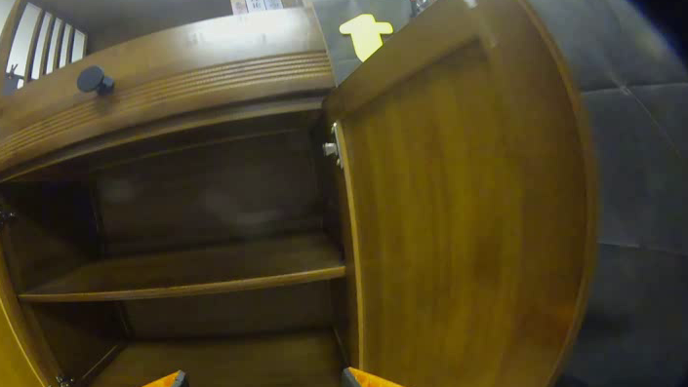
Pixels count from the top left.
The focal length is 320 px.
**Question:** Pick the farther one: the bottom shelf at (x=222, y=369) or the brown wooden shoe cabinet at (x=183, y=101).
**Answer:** bottom shelf

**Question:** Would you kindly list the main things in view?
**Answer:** A brown wooden cabinet with an open door and shelves, a dark round knob, a bright yellow flat shape, a dark tiled surface and orange-and-black gripper tips.

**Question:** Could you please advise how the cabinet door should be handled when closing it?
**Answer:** Push it gently by its free edge and swing it on its hinges, keeping the gripper clear of the gap.

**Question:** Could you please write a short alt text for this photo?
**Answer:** A wrist-camera view of a brown wooden cabinet standing open with empty shelves.

